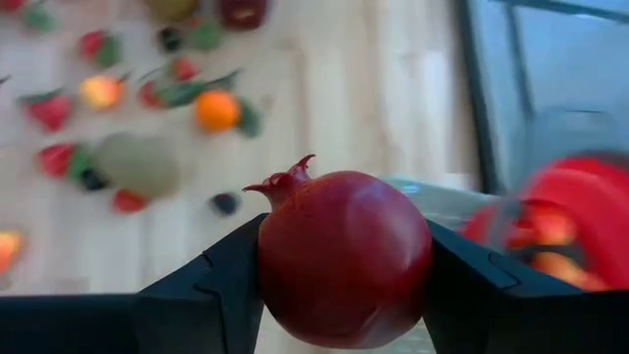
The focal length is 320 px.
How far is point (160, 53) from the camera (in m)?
0.343
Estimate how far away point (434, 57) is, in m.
0.438
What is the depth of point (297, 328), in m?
0.080
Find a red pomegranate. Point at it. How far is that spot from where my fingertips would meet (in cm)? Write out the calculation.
Where the fingertips would meet: pixel (342, 230), depth ≈ 10.9 cm
Red pomegranate: pixel (346, 241), depth ≈ 7.5 cm
Ahead = object depth − fingertip depth = 7.5 − 10.9 = -3.4 cm
Right of the fingertips ≈ -0.2 cm
Down from the fingertips ≈ -0.3 cm
Distance = √(ahead² + right² + down²) = √((-3.4)² + (-0.2)² + (-0.3)²) = 3.4 cm
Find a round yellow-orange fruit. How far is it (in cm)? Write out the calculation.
Location: (217, 107)
Opposite edges: (195, 112), (240, 109)
Span in the image = √((240 − 195)² + (112 − 109)²) = 45 px
True span ≈ 4.4 cm
Distance = focal length × true span ÷ span in the image = 320 × 4.4 ÷ 45 = 31.3 cm
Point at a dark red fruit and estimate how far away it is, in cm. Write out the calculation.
Location: (55, 155)
Opposite edges: (55, 145), (55, 177)
Span in the image = 177 − 145 = 32 px
True span ≈ 2.9 cm
Distance = focal length × true span ÷ span in the image = 320 × 2.9 ÷ 32 = 29.0 cm
